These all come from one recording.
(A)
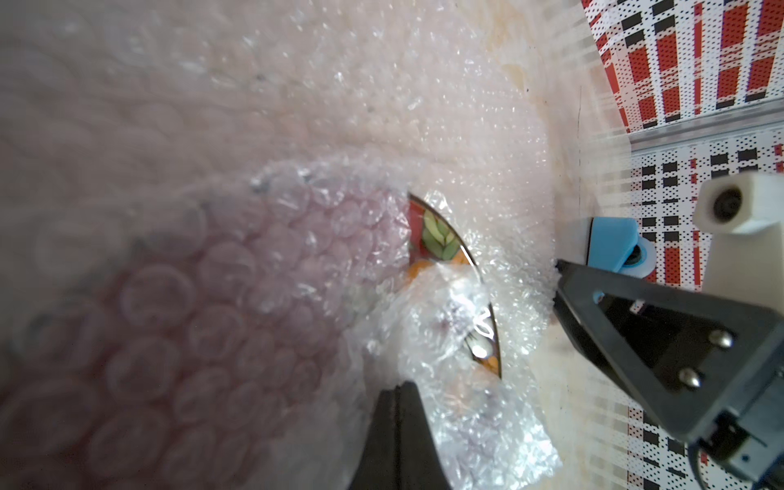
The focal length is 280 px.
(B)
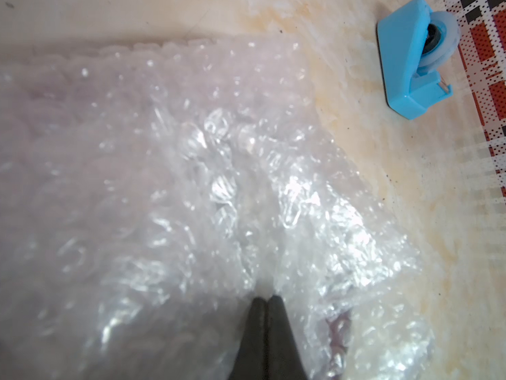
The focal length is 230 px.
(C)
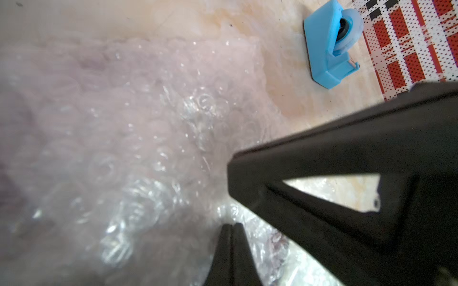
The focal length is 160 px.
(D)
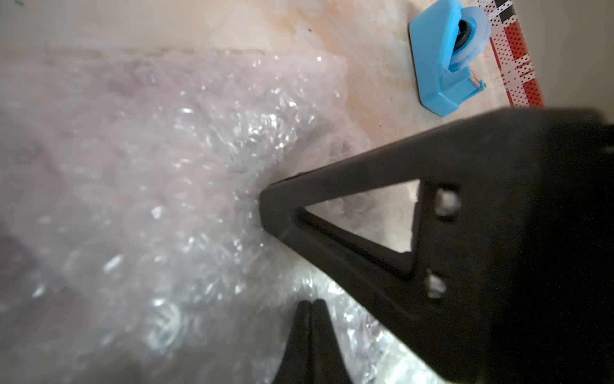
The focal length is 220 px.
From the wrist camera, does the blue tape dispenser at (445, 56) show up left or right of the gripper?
right
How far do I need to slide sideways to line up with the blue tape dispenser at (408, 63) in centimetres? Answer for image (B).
13.5 to the right
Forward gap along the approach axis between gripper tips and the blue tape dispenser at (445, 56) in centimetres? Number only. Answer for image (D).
17.6
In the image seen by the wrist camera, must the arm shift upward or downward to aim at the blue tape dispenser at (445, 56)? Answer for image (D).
up
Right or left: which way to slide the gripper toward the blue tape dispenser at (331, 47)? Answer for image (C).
right
